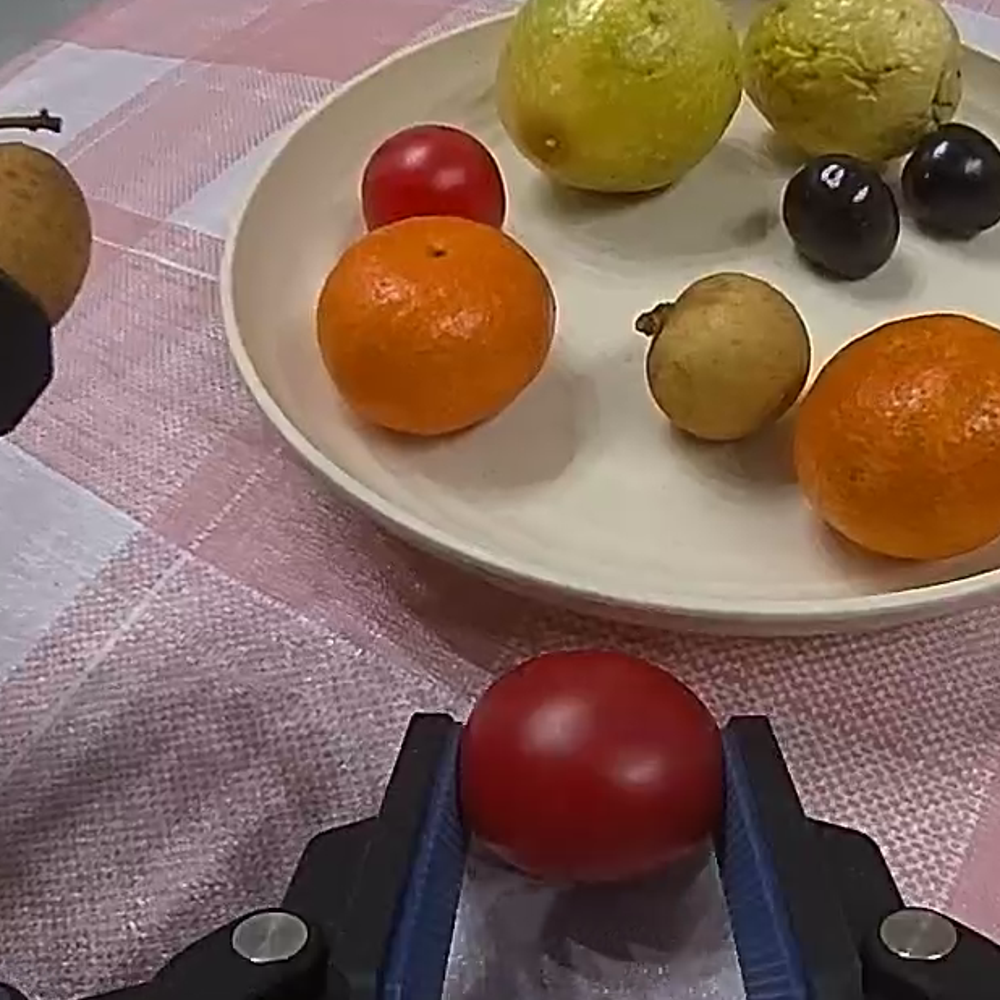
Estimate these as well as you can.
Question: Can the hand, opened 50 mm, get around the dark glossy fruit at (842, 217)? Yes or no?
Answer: yes

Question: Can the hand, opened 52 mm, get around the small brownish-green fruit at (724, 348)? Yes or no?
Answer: yes

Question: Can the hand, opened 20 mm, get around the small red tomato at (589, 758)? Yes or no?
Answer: no

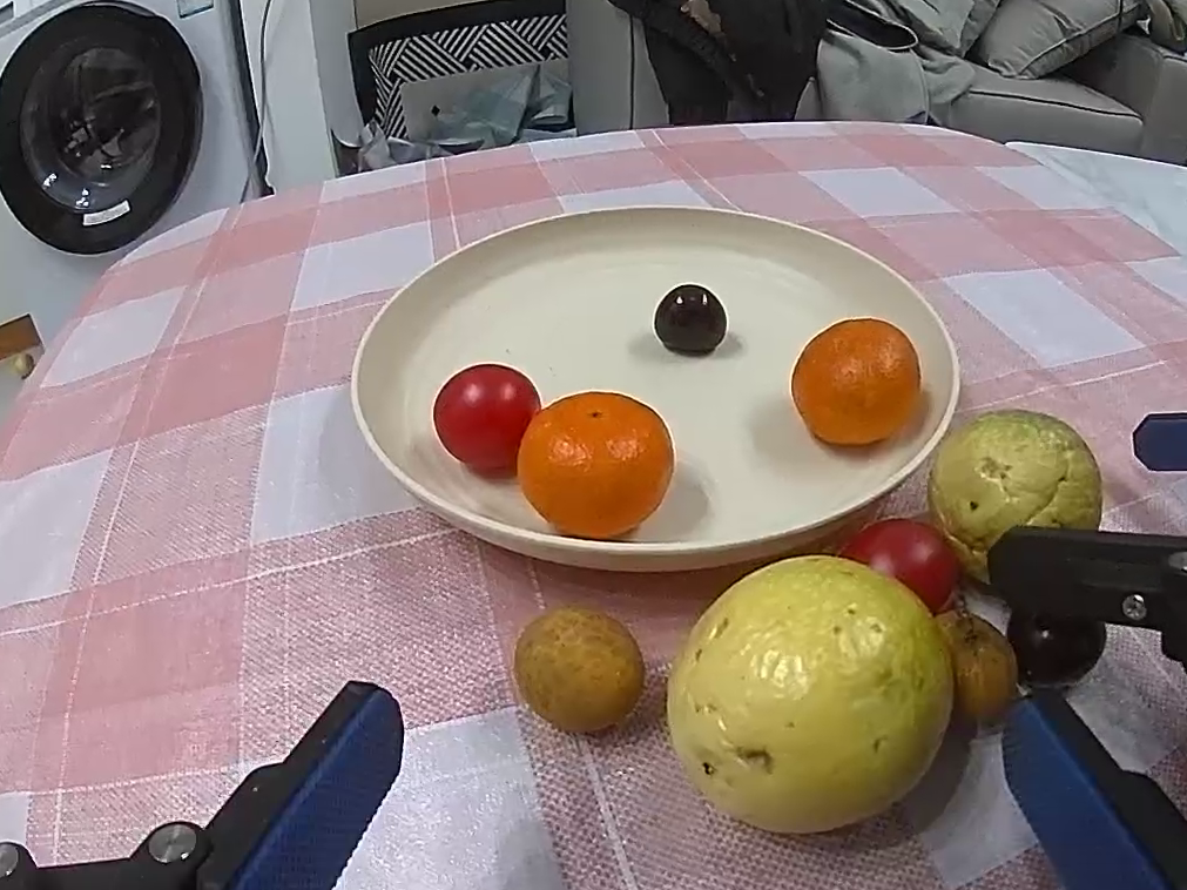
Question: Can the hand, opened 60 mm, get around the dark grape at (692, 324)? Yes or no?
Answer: yes

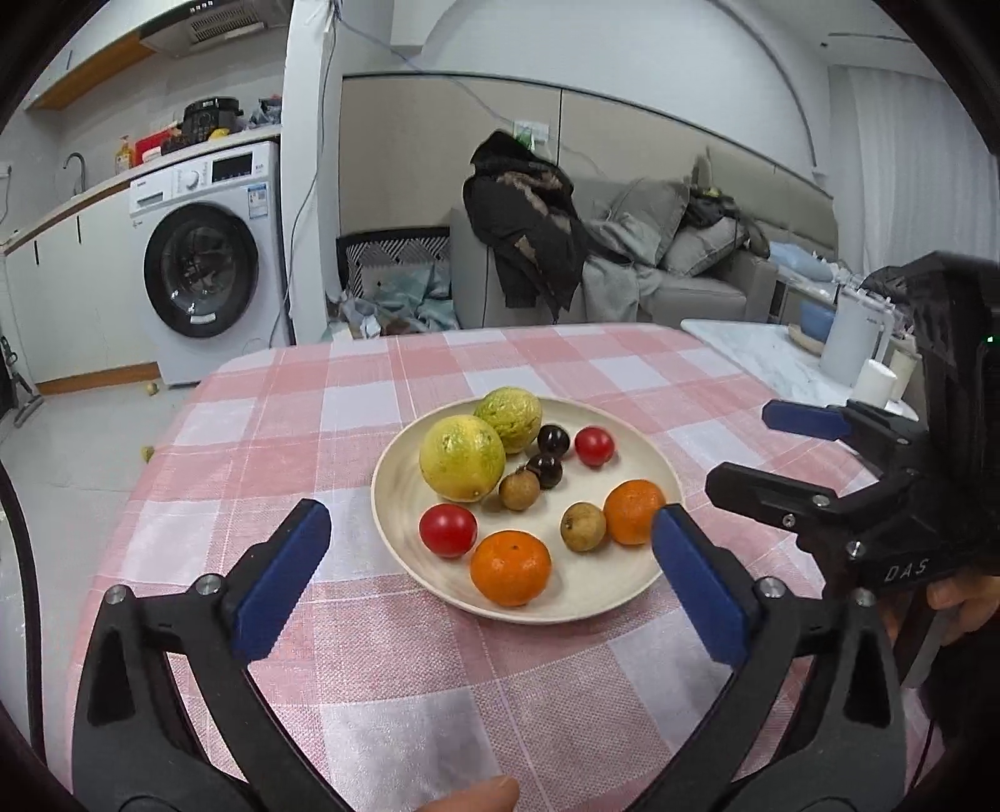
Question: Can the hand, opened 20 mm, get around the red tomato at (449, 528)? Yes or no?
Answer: no

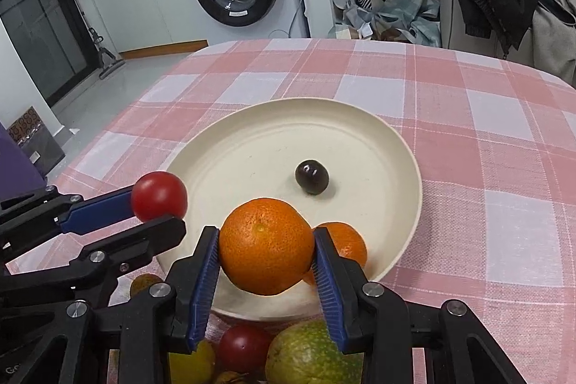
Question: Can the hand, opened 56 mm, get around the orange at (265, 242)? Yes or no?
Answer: yes

